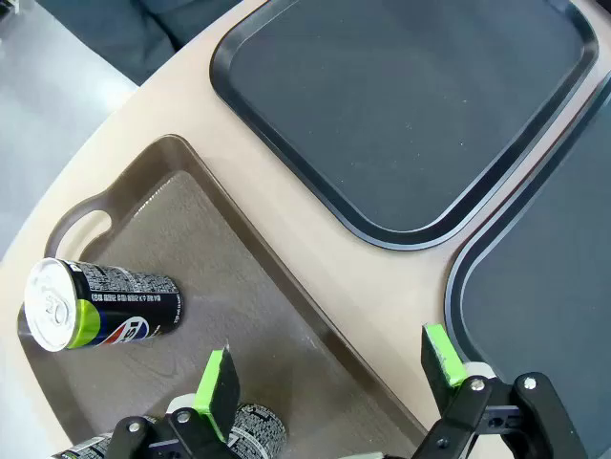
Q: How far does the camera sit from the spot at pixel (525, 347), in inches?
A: 8.3
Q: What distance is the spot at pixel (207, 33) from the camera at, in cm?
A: 29.8
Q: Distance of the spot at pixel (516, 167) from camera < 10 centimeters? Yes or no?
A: no
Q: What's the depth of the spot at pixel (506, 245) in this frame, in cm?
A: 22.4
